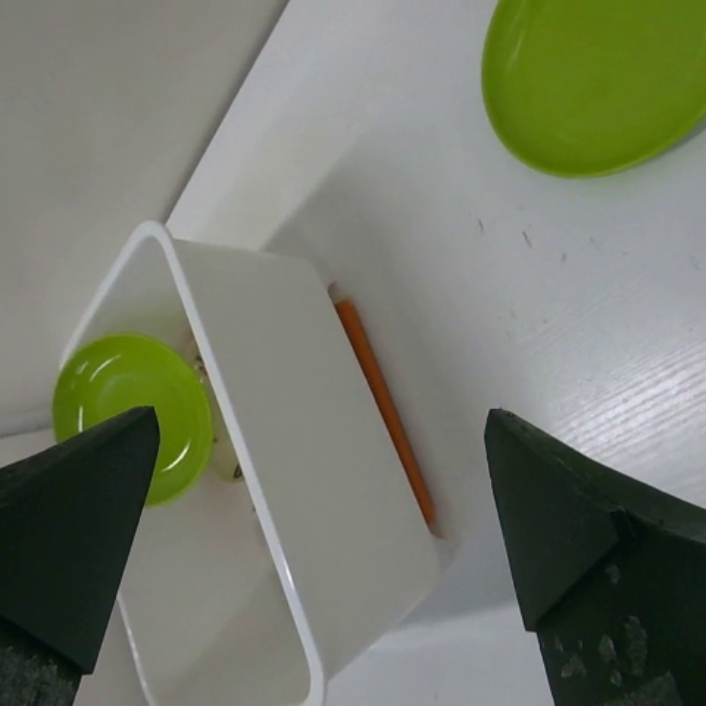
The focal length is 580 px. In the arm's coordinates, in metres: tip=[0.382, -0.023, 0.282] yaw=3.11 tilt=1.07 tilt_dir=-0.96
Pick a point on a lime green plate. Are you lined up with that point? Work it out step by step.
Lime green plate: at (594, 84)
Going straight down, the gripper lands at: (675, 356)
Gap right in the image ≈ -0.046 m
Gap up in the image ≈ 0.159 m
Image right, in the arm's axes = (cos(yaw), sin(yaw)) = (cos(3.11), sin(3.11)) = (-1.000, 0.032)
Image up, in the arm's axes = (-sin(yaw), cos(yaw)) = (-0.032, -1.000)
Move = gap right · image right + gap up · image up = -0.046 · (-1.000, 0.032) + 0.159 · (-0.032, -1.000) = (0.041, -0.160) m
Goal = tip + move = (0.382, -0.023) + (0.041, -0.160) = (0.423, -0.183) m
Distance to move = √(0.041² + (-0.160)²) = 0.165 m
Lined up (within 0.02 m)? 0.165 ≥ 0.02, so no
